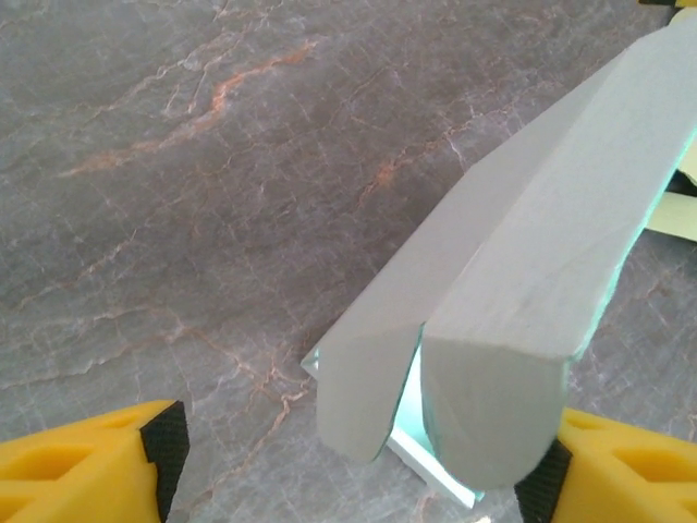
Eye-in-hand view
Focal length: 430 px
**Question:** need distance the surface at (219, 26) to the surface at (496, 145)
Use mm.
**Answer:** Roughly 209 millimeters.

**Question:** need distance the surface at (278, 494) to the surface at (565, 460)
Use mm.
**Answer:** Roughly 177 millimeters.

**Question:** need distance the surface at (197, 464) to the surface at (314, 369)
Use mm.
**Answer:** Roughly 73 millimeters.

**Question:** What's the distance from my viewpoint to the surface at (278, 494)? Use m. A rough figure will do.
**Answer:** It's roughly 0.21 meters from the lens.

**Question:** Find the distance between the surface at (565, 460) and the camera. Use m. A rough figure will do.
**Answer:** Approximately 0.07 meters.

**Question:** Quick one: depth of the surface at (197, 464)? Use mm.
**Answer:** The depth is 207 millimeters.

